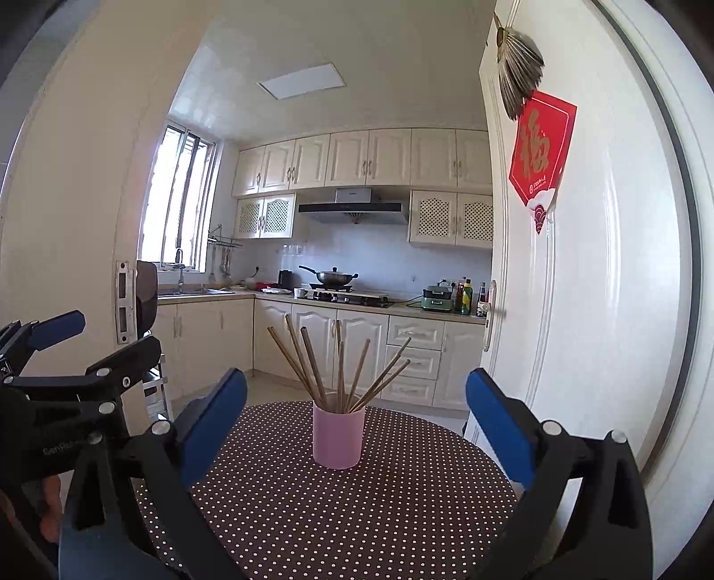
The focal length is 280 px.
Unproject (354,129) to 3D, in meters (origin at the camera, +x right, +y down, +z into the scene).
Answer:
(-0.003, -1.417, 2.111)

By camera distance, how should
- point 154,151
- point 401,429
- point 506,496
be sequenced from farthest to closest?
point 401,429 → point 154,151 → point 506,496

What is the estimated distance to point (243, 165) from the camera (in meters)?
2.50

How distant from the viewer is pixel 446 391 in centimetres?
180.2

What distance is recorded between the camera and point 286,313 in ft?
7.15

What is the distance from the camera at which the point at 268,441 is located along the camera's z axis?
1.351ft

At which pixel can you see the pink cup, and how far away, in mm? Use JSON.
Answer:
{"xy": [338, 440], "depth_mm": 359}

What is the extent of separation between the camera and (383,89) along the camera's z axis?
4.960 ft

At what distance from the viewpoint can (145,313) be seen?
0.74 m

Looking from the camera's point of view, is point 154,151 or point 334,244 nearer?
point 154,151

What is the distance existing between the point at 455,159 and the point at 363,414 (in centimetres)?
206.7

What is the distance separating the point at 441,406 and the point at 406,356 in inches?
18.35

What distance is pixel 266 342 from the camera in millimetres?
2252

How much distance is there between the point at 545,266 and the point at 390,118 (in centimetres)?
193.7

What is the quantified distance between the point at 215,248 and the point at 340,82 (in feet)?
6.13

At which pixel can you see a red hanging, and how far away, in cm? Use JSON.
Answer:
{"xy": [541, 156], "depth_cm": 47.2}

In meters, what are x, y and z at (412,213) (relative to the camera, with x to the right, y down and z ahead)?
(0.450, -0.622, 2.089)

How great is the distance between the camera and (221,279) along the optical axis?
254.8 centimetres

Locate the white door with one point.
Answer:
[616,268]

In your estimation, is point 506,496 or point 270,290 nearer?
point 506,496
